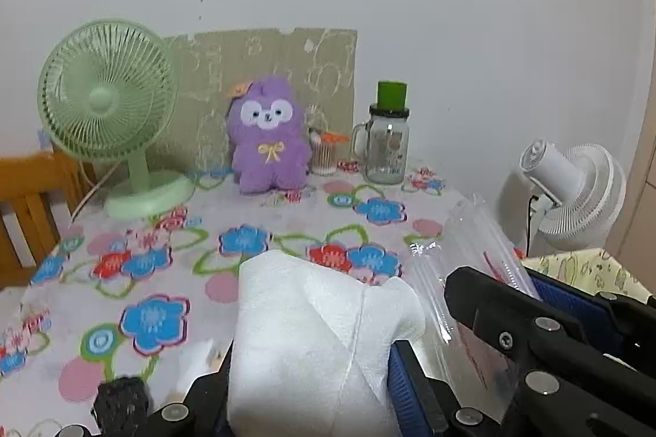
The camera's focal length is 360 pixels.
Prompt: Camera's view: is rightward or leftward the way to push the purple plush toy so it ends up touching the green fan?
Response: Leftward.

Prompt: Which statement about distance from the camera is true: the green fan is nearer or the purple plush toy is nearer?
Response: The green fan is nearer.

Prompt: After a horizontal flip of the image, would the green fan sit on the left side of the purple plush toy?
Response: No.

